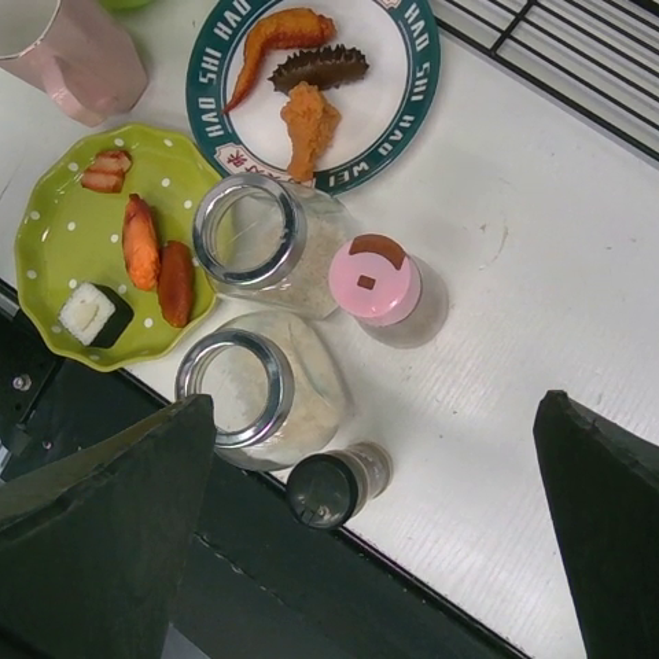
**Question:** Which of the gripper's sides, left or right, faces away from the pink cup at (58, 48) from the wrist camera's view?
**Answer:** right

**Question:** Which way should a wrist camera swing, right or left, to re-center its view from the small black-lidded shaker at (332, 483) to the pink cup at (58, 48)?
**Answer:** left

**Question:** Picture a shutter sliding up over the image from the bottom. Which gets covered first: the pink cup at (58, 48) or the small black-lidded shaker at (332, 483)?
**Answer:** the small black-lidded shaker

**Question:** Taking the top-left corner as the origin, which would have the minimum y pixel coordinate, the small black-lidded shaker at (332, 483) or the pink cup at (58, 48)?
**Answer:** the pink cup

